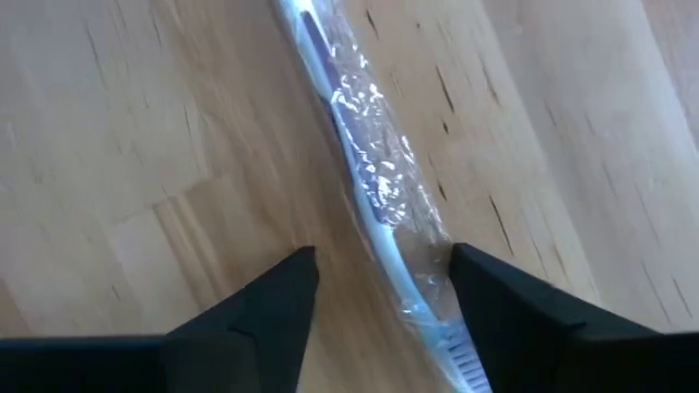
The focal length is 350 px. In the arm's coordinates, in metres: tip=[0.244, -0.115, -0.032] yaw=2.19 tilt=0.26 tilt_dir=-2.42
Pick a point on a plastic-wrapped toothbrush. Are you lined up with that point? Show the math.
Plastic-wrapped toothbrush: pixel (452, 358)
Going straight down, the gripper lands at: (390, 256)
Offset right in the image ≈ 0.016 m
Offset up in the image ≈ -0.024 m
Image right, in the arm's axes = (cos(yaw), sin(yaw)) = (cos(2.19), sin(2.19)) = (-0.580, 0.814)
Image up, in the arm's axes = (-sin(yaw), cos(yaw)) = (-0.814, -0.580)
Move = offset right × image right + offset up × image up = 0.016 × (-0.580, 0.814) + (-0.024) × (-0.814, -0.580) = (0.010, 0.027) m
New position = tip + move = (0.244, -0.115) + (0.010, 0.027) = (0.254, -0.088) m
Length of the move = √(0.010² + 0.027²) = 0.029 m
Lined up (within 0.02 m)? 0.029 ≥ 0.02, so no
